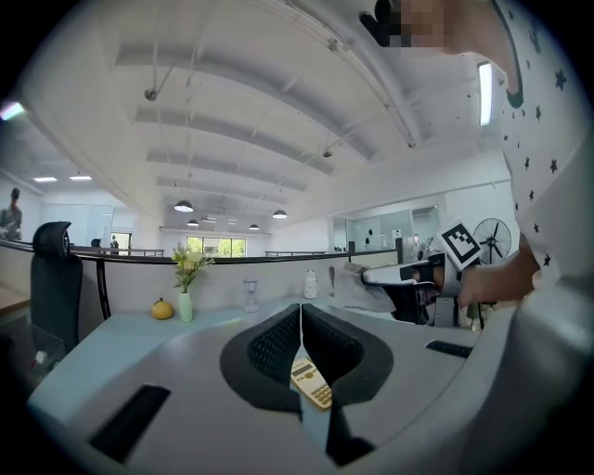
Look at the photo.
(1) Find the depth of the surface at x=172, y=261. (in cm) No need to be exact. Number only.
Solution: 52
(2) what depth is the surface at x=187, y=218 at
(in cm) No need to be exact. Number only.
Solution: 498
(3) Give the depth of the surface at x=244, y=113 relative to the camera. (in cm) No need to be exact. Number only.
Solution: 227
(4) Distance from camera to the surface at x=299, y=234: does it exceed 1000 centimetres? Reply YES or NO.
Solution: NO.
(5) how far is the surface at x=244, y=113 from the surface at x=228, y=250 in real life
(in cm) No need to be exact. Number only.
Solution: 460
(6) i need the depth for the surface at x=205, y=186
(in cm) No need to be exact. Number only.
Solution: 455
